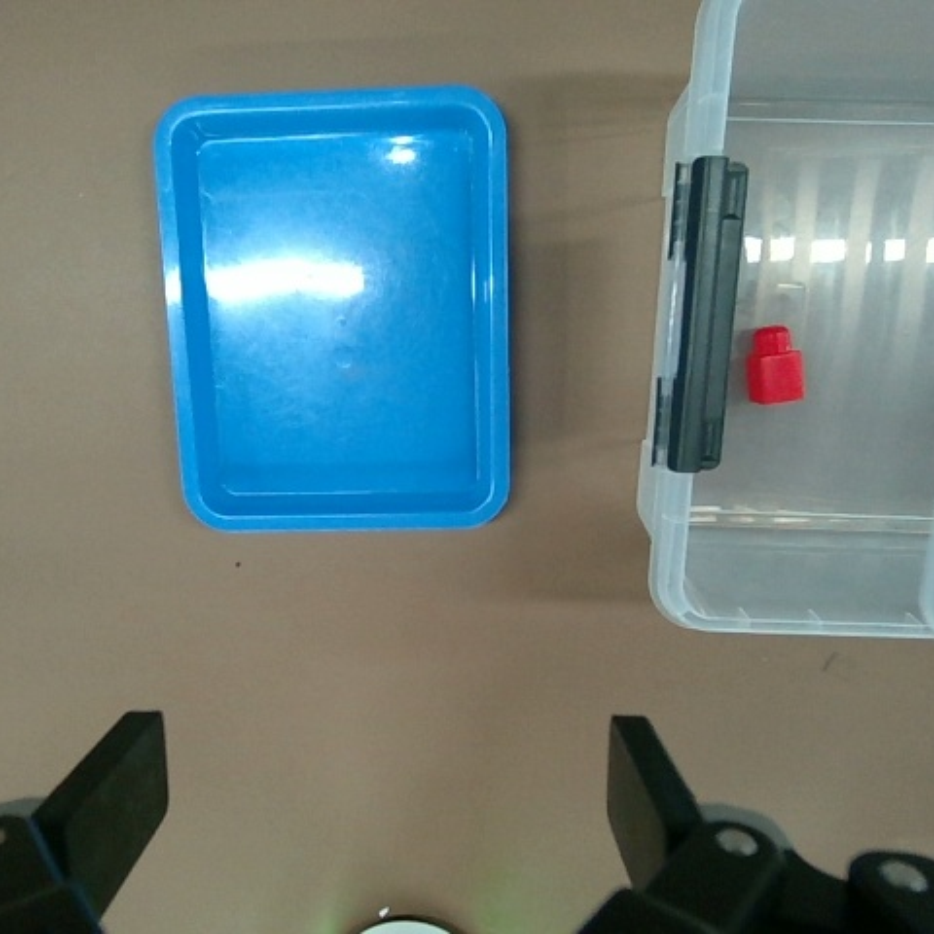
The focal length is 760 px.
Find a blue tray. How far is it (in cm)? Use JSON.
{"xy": [335, 222], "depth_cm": 59.2}
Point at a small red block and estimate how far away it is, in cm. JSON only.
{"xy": [775, 368], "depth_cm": 56.5}
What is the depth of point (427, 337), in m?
0.61
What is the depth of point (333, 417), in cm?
62.1
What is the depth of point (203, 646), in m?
0.66
